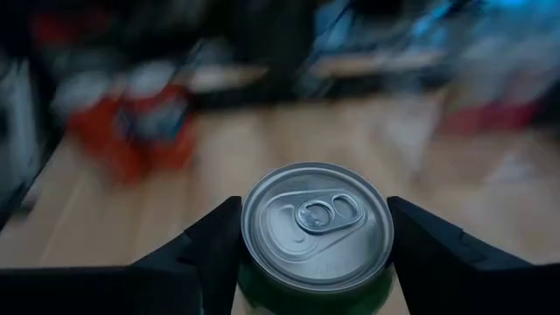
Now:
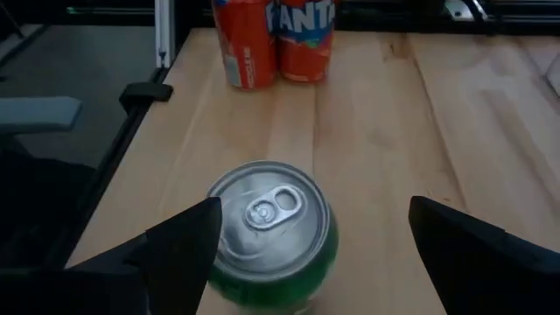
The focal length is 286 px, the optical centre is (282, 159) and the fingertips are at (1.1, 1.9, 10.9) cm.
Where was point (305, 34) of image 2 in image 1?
[162, 133]
